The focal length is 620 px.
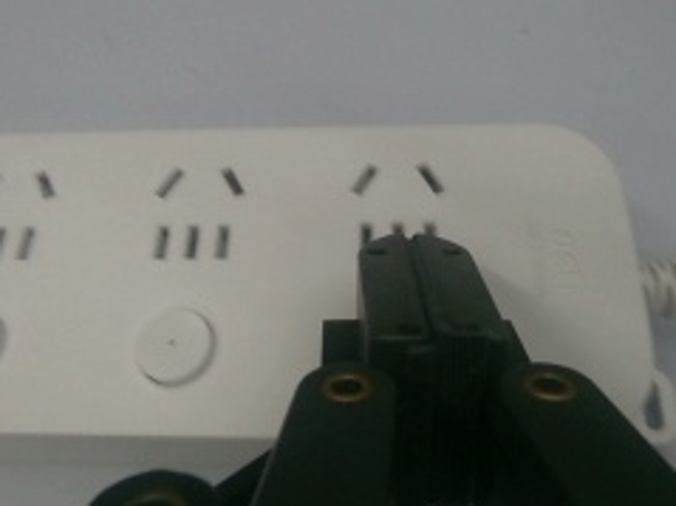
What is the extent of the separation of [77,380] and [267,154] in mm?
59

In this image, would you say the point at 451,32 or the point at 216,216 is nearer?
the point at 216,216

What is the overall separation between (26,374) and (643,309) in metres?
0.115

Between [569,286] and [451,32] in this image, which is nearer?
[569,286]

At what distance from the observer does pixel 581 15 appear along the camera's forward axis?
0.619 ft

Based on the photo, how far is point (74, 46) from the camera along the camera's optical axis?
7.74 inches

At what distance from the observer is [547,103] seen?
0.175 m

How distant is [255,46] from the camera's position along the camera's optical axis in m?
0.191

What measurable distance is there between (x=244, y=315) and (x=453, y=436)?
0.175 feet

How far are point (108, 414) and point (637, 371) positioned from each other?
95mm

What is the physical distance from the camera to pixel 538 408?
2.64 inches

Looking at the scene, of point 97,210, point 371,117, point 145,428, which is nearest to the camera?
point 145,428

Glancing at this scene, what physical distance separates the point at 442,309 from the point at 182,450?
0.064m

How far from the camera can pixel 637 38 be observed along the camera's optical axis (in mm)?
183

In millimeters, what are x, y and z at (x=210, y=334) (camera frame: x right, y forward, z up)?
(-24, 116, -15)

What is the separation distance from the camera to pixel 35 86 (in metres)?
0.190

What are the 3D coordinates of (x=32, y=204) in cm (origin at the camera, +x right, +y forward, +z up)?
(-6.6, 13.2, 1.0)

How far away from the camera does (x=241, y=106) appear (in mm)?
182

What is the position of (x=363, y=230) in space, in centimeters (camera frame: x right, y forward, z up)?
(0.5, 12.4, 0.5)

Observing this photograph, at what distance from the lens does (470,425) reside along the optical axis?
7.6 cm

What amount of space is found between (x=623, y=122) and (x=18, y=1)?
0.198 metres

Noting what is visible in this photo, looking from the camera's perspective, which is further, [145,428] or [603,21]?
[603,21]

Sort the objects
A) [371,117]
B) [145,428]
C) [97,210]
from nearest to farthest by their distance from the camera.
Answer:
[145,428] < [97,210] < [371,117]
